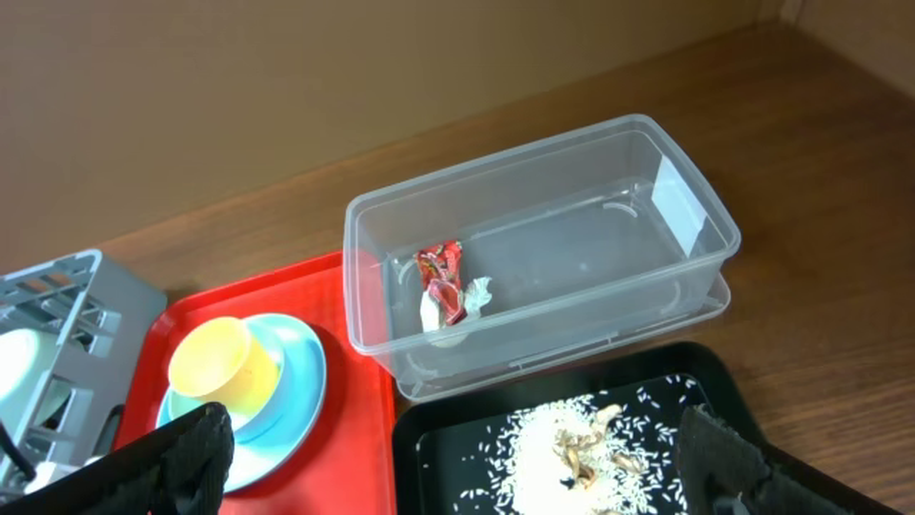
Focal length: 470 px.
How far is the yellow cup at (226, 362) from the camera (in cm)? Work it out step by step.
Actual size ≈ 9.4 cm
Endpoints: (178, 346), (277, 380)
Size in pixels = √((277 - 178)² + (380 - 346)²) = 105 px
Depth = focal length · actual size / size in pixels = 470 · 9.4 / 105 = 42.1 cm
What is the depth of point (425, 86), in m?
0.636
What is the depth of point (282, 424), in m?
0.428
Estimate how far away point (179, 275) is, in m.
0.624
